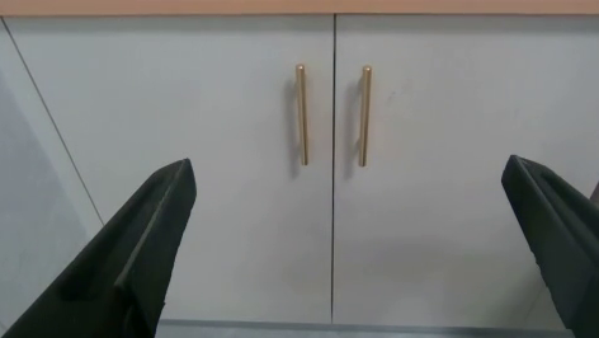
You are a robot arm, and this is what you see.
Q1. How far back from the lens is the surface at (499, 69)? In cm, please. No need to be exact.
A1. It's roughly 46 cm from the lens.

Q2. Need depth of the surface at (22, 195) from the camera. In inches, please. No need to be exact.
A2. That's 22 in.

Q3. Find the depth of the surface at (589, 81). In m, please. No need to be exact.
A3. Estimated at 0.46 m.

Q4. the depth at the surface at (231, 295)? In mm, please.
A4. 783 mm or so.

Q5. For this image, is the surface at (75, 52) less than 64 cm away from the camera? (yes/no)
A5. Yes

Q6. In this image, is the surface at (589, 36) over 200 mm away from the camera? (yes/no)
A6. Yes

